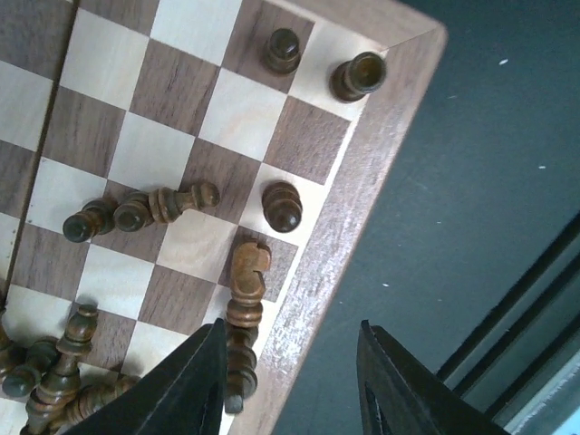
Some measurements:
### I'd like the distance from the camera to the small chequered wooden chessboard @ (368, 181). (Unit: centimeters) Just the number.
16.3

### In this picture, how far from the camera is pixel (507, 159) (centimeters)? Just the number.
19.0

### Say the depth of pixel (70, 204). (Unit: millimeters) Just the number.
154

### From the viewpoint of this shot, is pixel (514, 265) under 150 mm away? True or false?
false

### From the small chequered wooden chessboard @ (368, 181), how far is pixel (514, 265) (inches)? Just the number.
4.4

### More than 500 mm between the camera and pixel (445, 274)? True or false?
false

